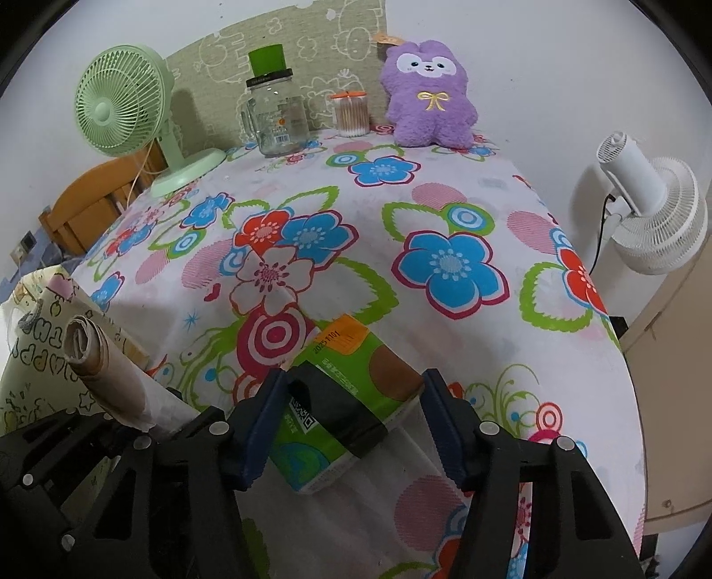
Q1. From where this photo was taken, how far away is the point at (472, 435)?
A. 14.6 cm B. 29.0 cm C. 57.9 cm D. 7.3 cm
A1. D. 7.3 cm

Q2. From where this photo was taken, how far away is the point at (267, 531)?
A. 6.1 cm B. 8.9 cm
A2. B. 8.9 cm

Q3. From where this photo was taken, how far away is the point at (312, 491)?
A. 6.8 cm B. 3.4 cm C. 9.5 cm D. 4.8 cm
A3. C. 9.5 cm

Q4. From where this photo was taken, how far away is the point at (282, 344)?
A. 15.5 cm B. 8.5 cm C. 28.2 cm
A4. A. 15.5 cm

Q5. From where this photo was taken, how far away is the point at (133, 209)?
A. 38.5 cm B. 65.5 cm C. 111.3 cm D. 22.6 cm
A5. A. 38.5 cm

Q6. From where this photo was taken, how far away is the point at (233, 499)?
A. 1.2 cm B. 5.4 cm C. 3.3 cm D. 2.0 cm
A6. B. 5.4 cm

